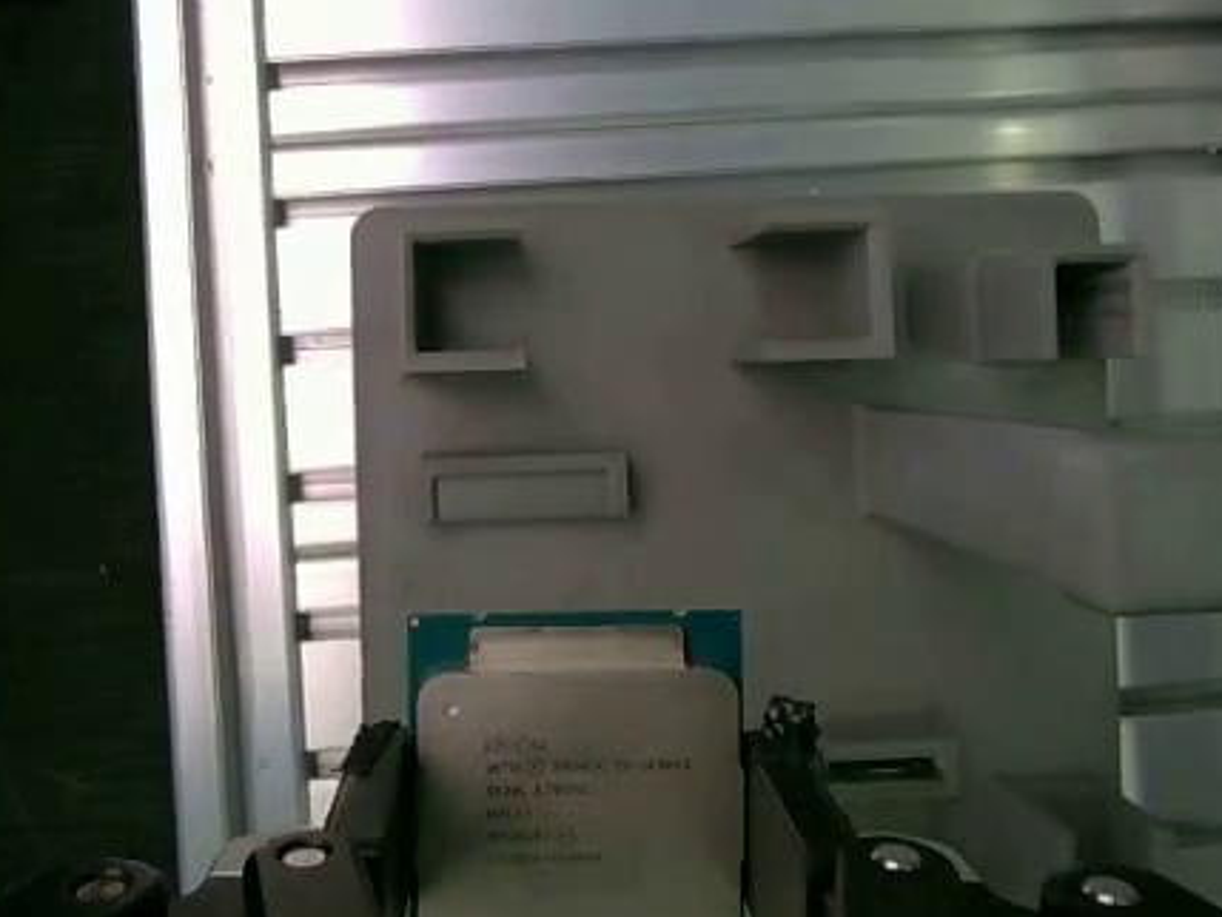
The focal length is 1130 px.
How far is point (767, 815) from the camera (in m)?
0.137
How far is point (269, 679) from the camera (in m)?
0.325
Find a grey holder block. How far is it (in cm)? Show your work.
Position in the image: (1140, 525)
Endpoints: (1048, 579), (1062, 428)
Size in pixels = √((1062 - 1048)² + (579 - 428)²) = 152 px
Actual size ≈ 2.7 cm
Distance from the camera = focal length × actual size / size in pixels = 1130 × 2.7 / 152 = 20.1 cm
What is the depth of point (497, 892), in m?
0.147
